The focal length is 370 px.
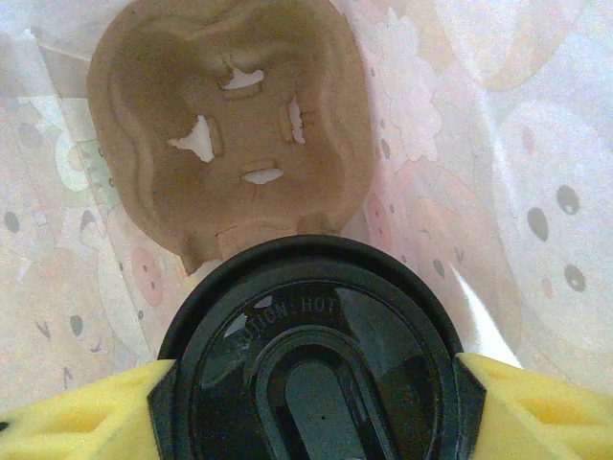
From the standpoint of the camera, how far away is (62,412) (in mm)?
68

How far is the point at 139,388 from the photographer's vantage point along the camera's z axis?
0.075m

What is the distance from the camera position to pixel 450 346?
90 mm

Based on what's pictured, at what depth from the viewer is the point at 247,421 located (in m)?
0.084

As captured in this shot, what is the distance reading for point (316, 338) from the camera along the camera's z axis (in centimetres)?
8.5

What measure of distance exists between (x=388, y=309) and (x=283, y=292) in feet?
0.081

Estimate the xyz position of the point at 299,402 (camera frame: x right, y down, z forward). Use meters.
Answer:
(-0.002, 0.039, 0.084)

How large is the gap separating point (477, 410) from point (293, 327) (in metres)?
0.041

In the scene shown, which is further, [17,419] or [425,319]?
[425,319]

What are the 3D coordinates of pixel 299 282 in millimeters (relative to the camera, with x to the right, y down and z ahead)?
(-2, 12, 85)

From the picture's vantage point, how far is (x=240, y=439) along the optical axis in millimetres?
84

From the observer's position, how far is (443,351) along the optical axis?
87 millimetres

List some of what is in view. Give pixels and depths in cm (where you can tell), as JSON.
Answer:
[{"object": "cardboard carrier", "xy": [225, 125]}, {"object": "cartoon bag", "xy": [498, 145]}, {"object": "lidded coffee", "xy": [311, 335], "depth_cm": 8.5}]

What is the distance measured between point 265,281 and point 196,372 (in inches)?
1.02

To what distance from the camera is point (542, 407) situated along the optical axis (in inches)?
2.73

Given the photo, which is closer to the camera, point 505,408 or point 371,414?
point 505,408
